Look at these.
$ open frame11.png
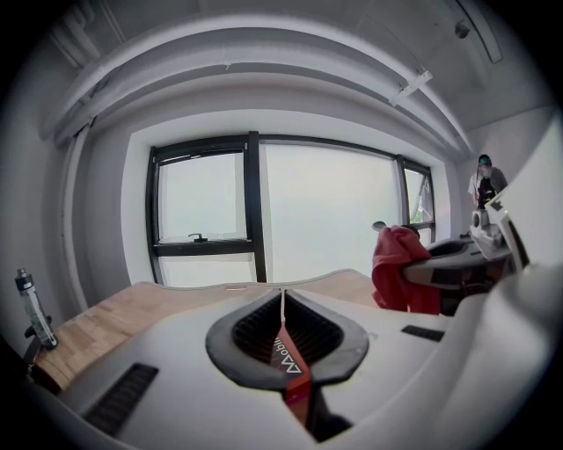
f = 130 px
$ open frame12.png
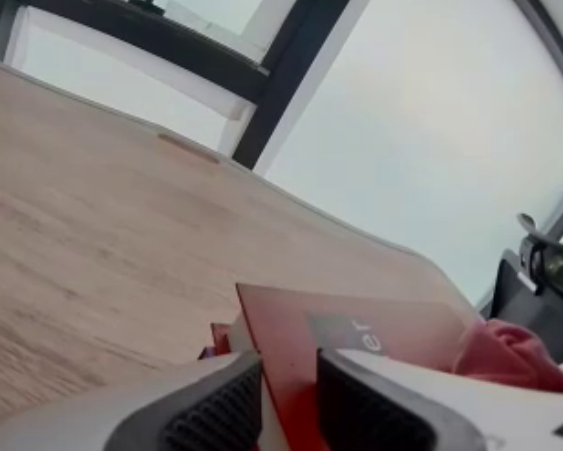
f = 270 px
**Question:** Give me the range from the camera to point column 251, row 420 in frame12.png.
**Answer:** 0.099 m

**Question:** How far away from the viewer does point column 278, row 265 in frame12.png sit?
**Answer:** 0.301 m

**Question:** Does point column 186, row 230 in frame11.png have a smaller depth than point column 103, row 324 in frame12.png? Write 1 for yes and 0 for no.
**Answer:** 0

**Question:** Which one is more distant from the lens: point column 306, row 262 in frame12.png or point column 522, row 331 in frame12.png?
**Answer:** point column 306, row 262 in frame12.png

